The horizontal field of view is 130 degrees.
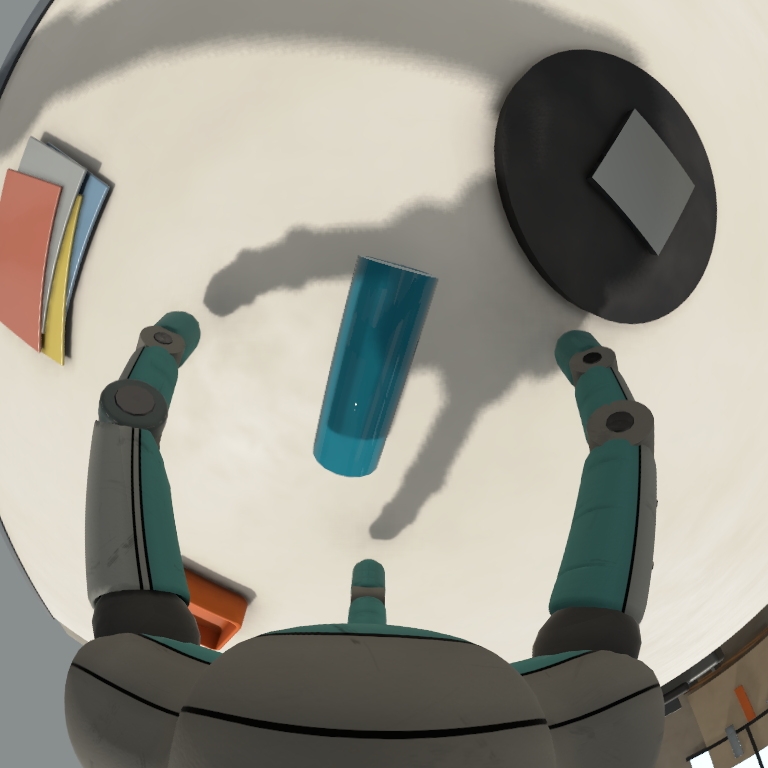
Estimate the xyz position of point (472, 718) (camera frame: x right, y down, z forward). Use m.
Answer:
(0.007, 0.027, 0.017)

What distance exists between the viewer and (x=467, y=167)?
5.32 inches

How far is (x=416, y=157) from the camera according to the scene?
0.438 ft

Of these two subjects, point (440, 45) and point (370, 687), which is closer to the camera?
point (370, 687)

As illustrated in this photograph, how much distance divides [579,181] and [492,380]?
115 mm

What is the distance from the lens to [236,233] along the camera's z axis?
0.482 ft

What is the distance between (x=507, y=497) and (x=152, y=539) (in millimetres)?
215

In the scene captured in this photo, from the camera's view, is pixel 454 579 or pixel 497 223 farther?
pixel 454 579

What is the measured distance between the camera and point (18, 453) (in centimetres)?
21.3

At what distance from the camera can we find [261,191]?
0.139 metres

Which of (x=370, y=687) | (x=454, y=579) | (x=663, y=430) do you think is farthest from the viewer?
(x=454, y=579)

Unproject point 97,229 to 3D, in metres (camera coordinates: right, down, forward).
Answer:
(-0.174, -0.094, 0.138)

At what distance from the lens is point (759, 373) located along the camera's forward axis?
7.00 inches

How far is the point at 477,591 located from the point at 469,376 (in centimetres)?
21.9

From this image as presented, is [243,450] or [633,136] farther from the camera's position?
[243,450]

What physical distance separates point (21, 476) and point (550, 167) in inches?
22.34

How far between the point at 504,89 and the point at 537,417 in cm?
18.6

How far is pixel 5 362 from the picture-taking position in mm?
170

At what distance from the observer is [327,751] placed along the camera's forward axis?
0.045 feet

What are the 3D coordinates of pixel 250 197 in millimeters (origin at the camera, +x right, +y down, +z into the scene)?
(-65, -91, 140)

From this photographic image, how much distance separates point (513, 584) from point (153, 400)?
0.320 meters

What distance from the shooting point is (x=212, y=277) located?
0.155 m

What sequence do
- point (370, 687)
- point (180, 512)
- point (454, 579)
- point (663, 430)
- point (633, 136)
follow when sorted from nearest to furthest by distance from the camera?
point (370, 687)
point (633, 136)
point (663, 430)
point (180, 512)
point (454, 579)
